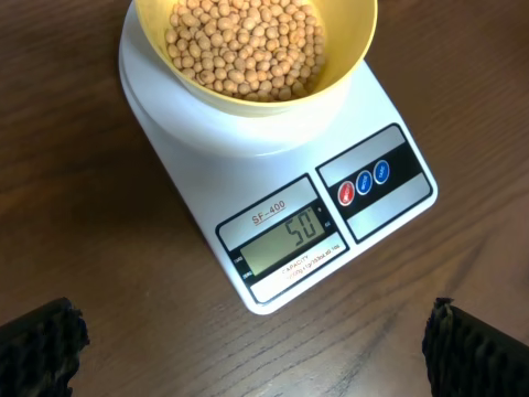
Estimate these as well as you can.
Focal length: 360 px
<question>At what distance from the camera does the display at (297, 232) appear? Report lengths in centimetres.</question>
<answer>Depth: 22.0 cm.</answer>
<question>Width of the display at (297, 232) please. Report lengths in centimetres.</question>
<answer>1.8 cm wide.</answer>
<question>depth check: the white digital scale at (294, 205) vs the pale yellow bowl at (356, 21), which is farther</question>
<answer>The white digital scale is more distant.</answer>
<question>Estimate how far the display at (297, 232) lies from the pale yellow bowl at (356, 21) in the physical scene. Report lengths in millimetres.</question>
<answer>Straight line: 122 mm.</answer>
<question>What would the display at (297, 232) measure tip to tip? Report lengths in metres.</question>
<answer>Probably 0.051 m.</answer>
